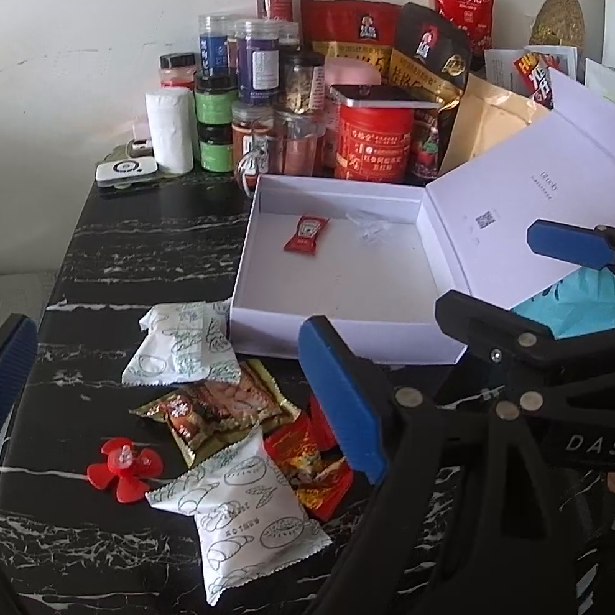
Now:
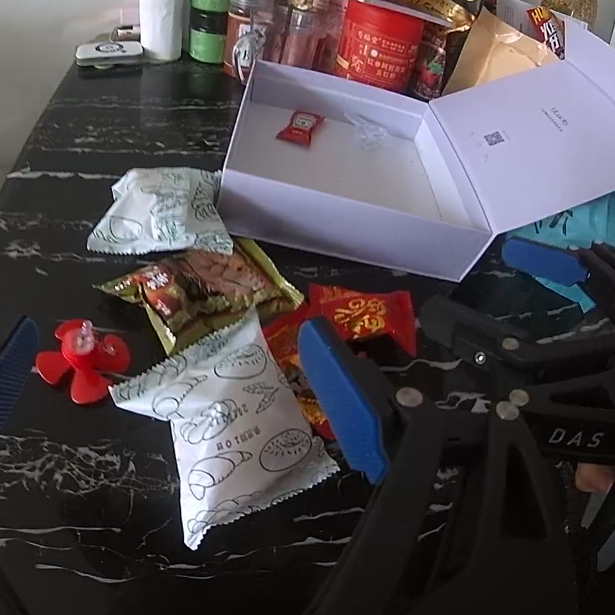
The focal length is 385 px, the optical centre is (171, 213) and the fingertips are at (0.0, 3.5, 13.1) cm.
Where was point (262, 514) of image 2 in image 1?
[268, 579]
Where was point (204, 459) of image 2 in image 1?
[217, 542]
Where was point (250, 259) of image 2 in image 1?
[258, 380]
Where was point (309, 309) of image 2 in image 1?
[307, 419]
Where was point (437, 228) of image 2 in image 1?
[425, 329]
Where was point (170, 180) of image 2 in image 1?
[186, 320]
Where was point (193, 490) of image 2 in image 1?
[211, 563]
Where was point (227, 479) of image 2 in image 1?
[235, 555]
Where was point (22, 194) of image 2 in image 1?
[62, 326]
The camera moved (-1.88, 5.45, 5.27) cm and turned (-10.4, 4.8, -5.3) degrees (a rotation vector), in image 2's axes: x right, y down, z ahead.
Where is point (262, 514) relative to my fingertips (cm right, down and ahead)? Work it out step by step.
In image 1: (268, 579)
Lens distortion: too large to triangulate
Depth by eye ≈ 16.3 cm
Right of the camera ≈ 5.2 cm
Down from the camera ≈ 17.1 cm
Offset = (right, down, depth) − fingertips = (5.2, 17.1, 16.3) − (0.0, 3.5, 13.1) = (5.2, 13.6, 3.2) cm
Between the fingers? no
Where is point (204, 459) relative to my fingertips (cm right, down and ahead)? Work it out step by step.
In image 1: (217, 542)
Lens distortion: large, but it has little effect on this depth
Without the rotation = (217, 542) rotated by (10.4, -4.8, 5.3) degrees = (157, 437)
Shift in x = 157 − 204 = -47 px
Pixels from centre = 157 − 171 = -14 px
Depth = (focal length × move right − pixels from centre × move ahead) / shift = (385 × (-1.88) − (-14) × 5.27) / (-47) = (-723.8 − (-73.78)) / (-47) = -650.02 / (-47) = 13.8 cm
Right of the camera ≈ 1.4 cm
Down from the camera ≈ 10.4 cm
Offset = (right, down, depth) − fingertips = (1.4, 10.4, 13.8) − (0.0, 3.5, 13.1) = (1.4, 6.9, 0.7) cm
Between the fingers? no
